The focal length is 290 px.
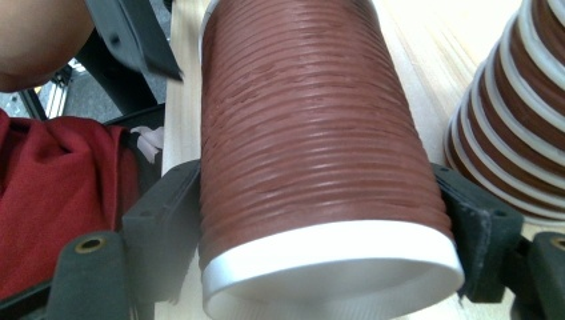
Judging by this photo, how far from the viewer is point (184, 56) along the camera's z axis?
9.87 inches

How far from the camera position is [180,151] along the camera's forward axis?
8.34 inches

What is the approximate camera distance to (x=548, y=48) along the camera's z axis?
93mm

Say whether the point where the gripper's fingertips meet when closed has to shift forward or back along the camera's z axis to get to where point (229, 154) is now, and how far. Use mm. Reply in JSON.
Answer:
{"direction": "back", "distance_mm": 46}

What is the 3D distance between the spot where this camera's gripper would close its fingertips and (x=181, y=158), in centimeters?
12.7

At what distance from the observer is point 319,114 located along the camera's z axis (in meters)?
0.064

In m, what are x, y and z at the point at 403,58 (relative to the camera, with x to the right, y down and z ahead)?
(0.089, -0.075, 0.212)

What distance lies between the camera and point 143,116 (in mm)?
389

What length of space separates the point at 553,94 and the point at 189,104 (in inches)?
8.27

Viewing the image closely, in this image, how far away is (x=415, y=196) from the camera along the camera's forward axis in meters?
0.062

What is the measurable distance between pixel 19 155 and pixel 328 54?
0.859 feet

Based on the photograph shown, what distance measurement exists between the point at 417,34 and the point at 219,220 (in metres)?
0.224

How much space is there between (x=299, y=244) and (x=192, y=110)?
0.194 m

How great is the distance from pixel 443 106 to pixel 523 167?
0.078 meters

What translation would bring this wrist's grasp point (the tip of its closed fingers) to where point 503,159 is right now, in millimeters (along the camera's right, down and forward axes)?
(90, -7, 16)

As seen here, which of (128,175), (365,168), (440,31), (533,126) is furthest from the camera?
(128,175)

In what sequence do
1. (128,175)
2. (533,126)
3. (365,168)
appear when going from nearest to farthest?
(365,168), (533,126), (128,175)

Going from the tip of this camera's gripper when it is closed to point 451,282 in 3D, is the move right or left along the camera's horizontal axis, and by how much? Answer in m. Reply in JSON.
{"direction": "right", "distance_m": 0.029}

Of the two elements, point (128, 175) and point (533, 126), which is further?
point (128, 175)

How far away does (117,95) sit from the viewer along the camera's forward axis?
1.314 feet

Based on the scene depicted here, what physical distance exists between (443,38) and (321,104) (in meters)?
0.201

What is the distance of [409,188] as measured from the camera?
6.2 centimetres

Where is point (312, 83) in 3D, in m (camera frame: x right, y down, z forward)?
(0.007, -0.017, 0.067)

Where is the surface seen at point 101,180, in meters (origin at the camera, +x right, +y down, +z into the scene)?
(-0.155, 0.018, 0.247)

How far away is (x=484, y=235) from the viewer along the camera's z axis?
0.207 ft

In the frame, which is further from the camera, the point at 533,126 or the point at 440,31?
the point at 440,31

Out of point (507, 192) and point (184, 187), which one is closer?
point (184, 187)
